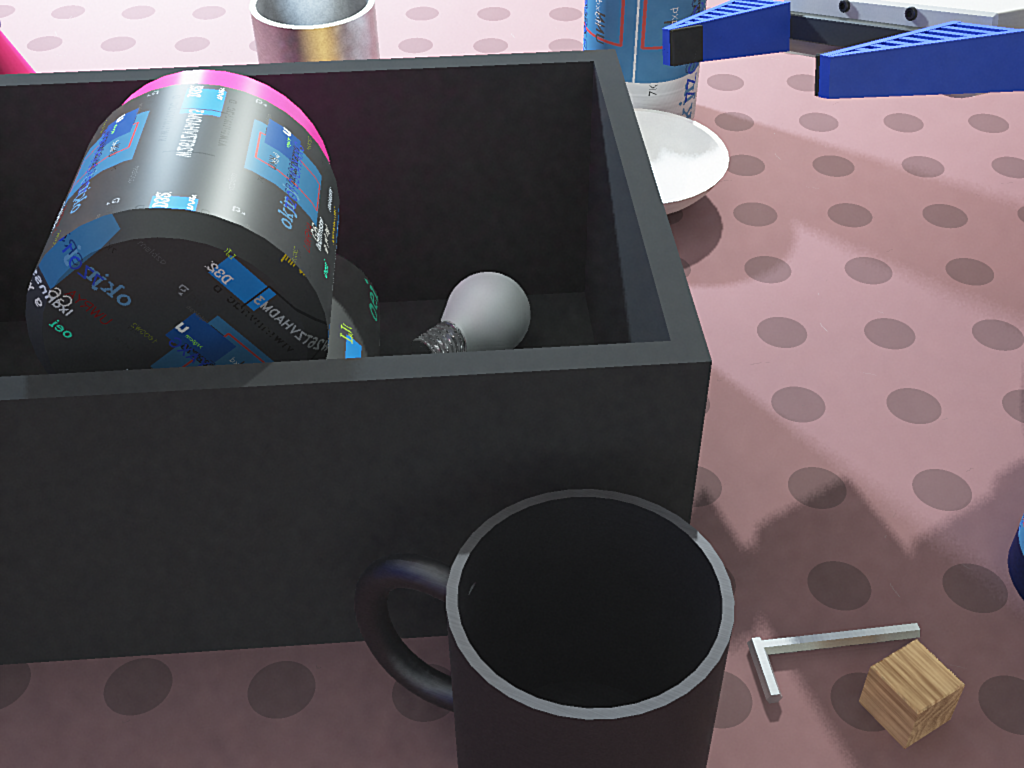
When you look at this picture and think about how far things are from the camera, which would you say is nearer, the jar @ (191,235) or the surface at (830,121)? -> jar @ (191,235)
When you look at this picture and think about how far things are from the camera, which would you say is nearer, the mug @ (568,634) or the surface at (261,16)? -> mug @ (568,634)
When you look at this picture and think about how far things are from the camera, which would you say is nearer, the hex key @ (817,643) or the bulb @ (479,317)? -> hex key
When you look at this picture and think about how far things are from the camera, which would you say is nearer, the surface at (881,522) or the surface at (166,531)? -> surface at (166,531)
When you look at this picture and think about how far things are from the camera, which would you say is nearer, the surface at (519,720) or the surface at (580,14)? -> surface at (519,720)
Quick one: depth of the surface at (504,246)? (in m) -> 0.532
